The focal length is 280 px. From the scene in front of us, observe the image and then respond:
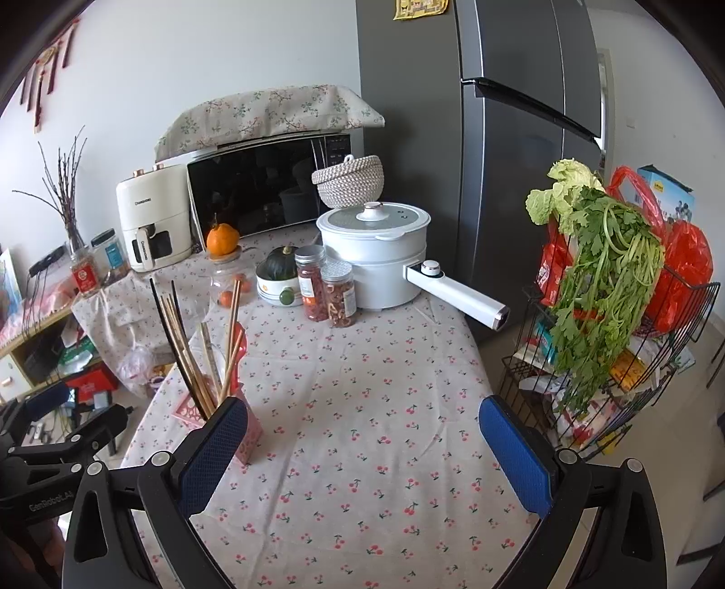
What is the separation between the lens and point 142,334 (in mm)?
662

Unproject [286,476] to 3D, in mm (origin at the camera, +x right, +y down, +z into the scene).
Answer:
(-101, 202, 309)

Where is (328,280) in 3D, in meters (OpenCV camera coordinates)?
(-0.065, -0.069, 0.489)

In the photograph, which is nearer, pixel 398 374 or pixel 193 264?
pixel 398 374

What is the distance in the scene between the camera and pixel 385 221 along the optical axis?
0.526 meters

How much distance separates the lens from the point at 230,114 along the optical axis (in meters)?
0.476

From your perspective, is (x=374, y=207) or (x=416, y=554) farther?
(x=374, y=207)

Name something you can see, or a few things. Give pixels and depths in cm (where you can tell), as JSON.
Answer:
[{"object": "black wire rack", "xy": [615, 376]}, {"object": "grey refrigerator", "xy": [499, 159], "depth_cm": 52.6}]

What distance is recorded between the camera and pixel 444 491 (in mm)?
279

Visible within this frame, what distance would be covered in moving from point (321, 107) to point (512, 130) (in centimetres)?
48.0

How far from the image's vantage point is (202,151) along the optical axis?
1.652 ft

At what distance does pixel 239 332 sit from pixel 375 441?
22.4cm

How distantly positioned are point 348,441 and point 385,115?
938 mm

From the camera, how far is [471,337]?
1.690 ft

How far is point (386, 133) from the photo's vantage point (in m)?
0.787

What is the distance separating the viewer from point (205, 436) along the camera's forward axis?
0.076m

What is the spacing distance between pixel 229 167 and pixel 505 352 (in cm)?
100.9
